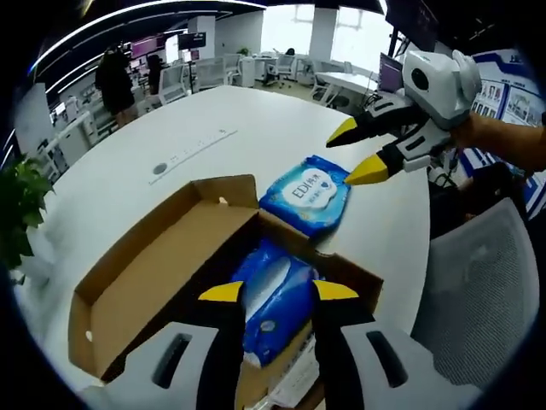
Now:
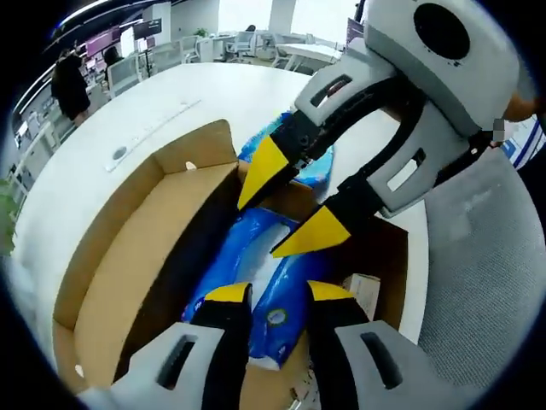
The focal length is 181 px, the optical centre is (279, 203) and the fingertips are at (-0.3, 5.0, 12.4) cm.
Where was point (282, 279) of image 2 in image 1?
[277, 298]
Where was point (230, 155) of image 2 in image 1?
[254, 203]
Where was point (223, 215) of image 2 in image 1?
[243, 246]
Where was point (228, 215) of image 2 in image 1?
[247, 246]
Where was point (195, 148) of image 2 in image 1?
[227, 189]
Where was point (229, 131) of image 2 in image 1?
[254, 184]
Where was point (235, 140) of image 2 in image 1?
[259, 190]
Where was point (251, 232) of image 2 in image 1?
[261, 262]
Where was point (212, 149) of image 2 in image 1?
[240, 194]
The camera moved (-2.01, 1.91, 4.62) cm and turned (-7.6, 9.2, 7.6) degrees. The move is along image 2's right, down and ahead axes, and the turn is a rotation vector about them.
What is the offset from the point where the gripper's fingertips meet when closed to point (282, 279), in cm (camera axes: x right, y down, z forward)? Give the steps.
Same point in image 1: (277, 298)
Lens distortion: small
Without the rotation = (277, 298) rotated by (7.6, -9.2, -7.6) degrees = (259, 271)
Shift in x = 259 − 282 = -23 px
Pixels from centre = 259 − 279 = -20 px
Depth = (focal length × move right − pixels from centre × move ahead) / shift = (181 × (-2.01) − (-20) × 4.62) / (-23) = (-363.81 − (-92.4)) / (-23) = -271.41 / (-23) = 11.8 cm
Right of the camera ≈ 0.2 cm
Down from the camera ≈ 5.2 cm
Offset = (right, down, depth) − fingertips = (0.2, 5.2, 11.8) − (-0.3, 5.0, 12.4) = (0.5, 0.2, -0.6) cm
Is that point where the fingertips would close? yes
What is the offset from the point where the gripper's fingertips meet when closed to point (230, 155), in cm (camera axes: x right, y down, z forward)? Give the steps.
Same point in image 1: (254, 203)
Lens distortion: small
Without the rotation = (254, 203) rotated by (7.6, -9.2, -7.6) degrees = (222, 184)
Shift in y = 184 − 155 = 29 px
Pixels from centre = 184 − 203 = -19 px
Depth = (focal length × move down − pixels from centre × move ahead) / shift = (181 × 1.91 − (-19) × 4.62) / 29 = (345.71 − (-87.78)) / 29 = 433.49 / 29 = 14.9 cm
Right of the camera ≈ -4.2 cm
Down from the camera ≈ -4.1 cm
Offset = (right, down, depth) − fingertips = (-4.2, -4.1, 14.9) − (-0.3, 5.0, 12.4) = (-3.9, -9.1, 2.5) cm
Is that point where the fingertips would close? no
